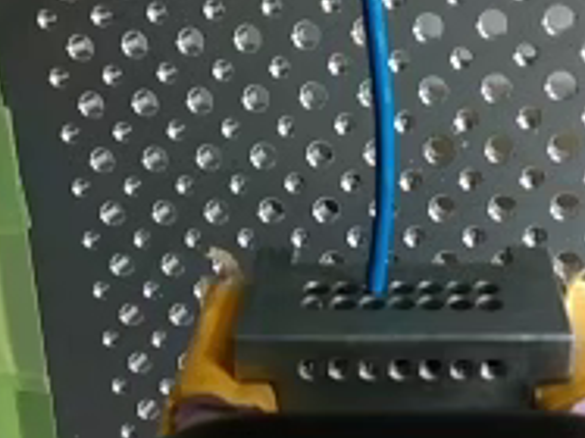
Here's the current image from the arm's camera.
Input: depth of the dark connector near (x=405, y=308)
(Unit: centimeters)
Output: Approx. 12.0 cm
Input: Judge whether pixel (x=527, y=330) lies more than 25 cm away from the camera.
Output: No
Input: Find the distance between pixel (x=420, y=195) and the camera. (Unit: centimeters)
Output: Approx. 30.9 cm
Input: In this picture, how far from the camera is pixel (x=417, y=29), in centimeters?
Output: Approx. 29.1 cm
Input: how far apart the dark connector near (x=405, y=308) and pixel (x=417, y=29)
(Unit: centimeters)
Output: Approx. 18.7 cm
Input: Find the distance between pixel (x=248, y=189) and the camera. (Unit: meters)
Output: Approx. 0.327 m
